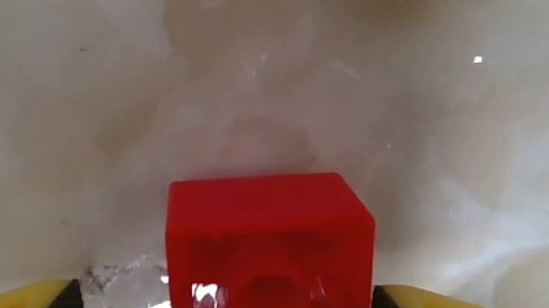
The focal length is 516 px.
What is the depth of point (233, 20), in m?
0.09
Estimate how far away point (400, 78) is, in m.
0.10
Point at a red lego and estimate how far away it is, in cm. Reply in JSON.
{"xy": [264, 234], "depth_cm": 7.7}
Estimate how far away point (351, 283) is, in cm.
8.0
